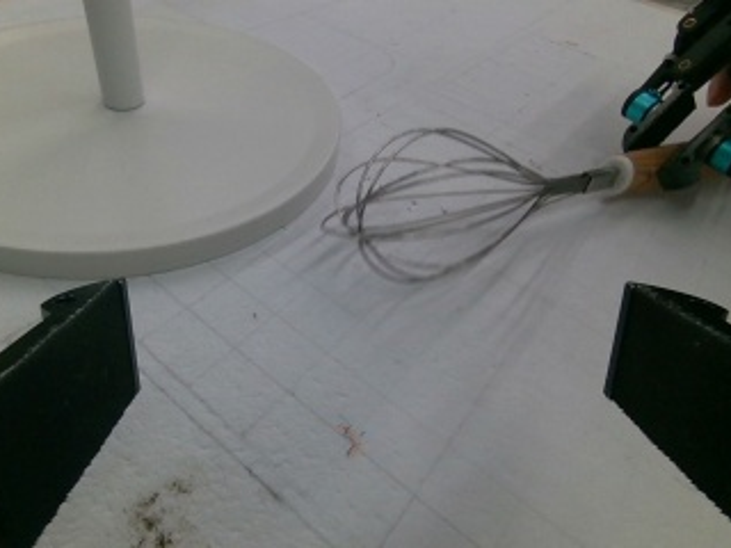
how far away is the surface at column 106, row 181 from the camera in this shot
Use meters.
0.188 meters
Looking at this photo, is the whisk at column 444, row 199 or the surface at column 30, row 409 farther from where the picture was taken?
The whisk at column 444, row 199
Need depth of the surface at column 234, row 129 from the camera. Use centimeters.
22.9 centimeters
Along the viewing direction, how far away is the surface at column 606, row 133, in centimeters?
31.6 centimeters
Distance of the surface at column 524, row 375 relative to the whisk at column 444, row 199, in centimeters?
9.5 centimeters
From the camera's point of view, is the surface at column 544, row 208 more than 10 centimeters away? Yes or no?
Yes
